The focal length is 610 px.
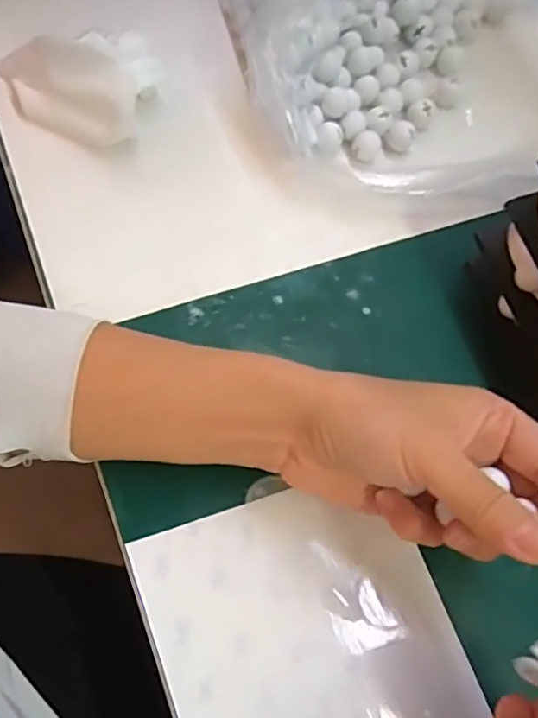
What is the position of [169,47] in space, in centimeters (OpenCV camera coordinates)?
(-6.8, -19.4, 41.7)

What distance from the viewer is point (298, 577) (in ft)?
0.96

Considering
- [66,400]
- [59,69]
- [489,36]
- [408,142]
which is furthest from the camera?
[489,36]

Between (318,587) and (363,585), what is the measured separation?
23 millimetres

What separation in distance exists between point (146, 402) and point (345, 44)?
0.29 metres

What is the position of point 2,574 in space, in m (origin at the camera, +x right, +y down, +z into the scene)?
(-0.215, 0.174, 0.450)

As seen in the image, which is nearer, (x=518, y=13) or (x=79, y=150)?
(x=79, y=150)

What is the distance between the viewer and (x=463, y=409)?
26.4 cm

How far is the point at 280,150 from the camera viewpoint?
383 millimetres

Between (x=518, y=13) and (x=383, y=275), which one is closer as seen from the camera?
(x=383, y=275)

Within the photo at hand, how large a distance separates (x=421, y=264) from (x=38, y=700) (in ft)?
1.19

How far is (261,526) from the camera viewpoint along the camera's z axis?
0.30m

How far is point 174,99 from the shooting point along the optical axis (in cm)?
40.1

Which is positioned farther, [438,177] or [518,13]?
[518,13]

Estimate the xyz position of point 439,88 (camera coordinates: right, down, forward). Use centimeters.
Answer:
(10.4, -16.6, 43.2)

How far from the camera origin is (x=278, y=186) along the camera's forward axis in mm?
381

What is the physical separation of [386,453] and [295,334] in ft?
0.41

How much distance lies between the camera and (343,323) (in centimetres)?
35.9

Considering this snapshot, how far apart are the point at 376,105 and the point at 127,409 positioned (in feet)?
0.86

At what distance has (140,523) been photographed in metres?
0.29

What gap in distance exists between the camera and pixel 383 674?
276 mm

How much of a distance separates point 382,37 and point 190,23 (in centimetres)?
12.5

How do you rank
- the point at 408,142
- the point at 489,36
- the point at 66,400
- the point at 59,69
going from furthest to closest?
the point at 489,36, the point at 408,142, the point at 59,69, the point at 66,400
